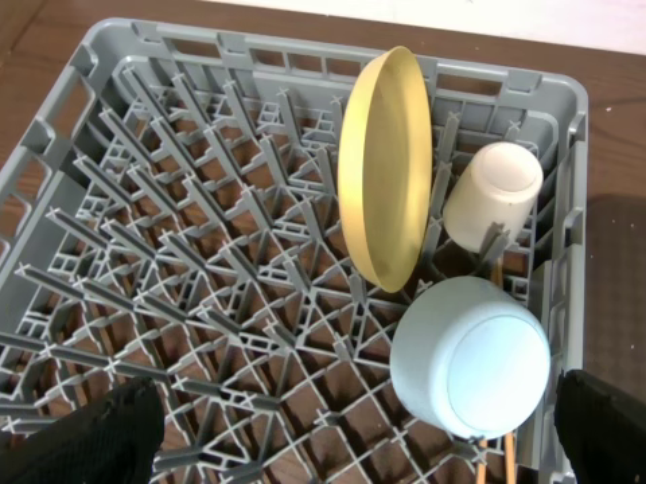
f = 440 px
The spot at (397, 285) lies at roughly 34.3 cm from the camera.
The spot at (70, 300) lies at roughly 44.5 cm from the camera.
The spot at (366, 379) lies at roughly 38.0 cm from the camera.
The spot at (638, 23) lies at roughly 46.7 cm from the camera.
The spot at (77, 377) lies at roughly 41.1 cm from the camera.
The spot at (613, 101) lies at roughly 47.4 cm from the camera.
